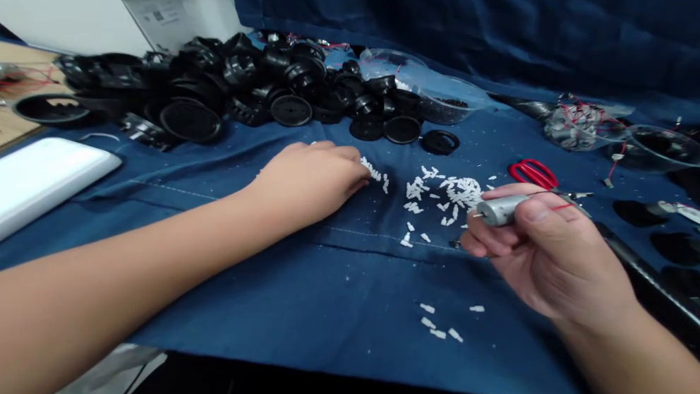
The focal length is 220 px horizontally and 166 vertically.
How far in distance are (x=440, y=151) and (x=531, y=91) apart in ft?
1.09

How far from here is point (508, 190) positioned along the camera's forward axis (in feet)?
0.53

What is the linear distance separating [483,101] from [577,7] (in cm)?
22.3

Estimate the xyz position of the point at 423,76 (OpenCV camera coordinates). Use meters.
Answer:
(0.183, -0.403, 0.489)

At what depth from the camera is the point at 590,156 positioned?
40.6 cm

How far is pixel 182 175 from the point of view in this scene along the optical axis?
0.26 meters

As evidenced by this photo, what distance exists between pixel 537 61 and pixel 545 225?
1.537ft

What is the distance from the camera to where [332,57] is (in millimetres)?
460

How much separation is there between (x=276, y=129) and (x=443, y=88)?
0.42 m

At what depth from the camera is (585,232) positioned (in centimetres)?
15.1

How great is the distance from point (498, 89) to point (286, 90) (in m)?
0.46

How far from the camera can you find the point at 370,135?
1.117ft

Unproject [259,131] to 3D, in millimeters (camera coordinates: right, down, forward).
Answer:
(-132, -130, 322)

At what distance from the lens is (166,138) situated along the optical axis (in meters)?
0.26

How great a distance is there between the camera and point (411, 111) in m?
0.36

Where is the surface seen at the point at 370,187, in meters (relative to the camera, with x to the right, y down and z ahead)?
(0.028, -0.019, 0.294)

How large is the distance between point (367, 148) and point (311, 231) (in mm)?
177

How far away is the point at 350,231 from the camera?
26.1cm
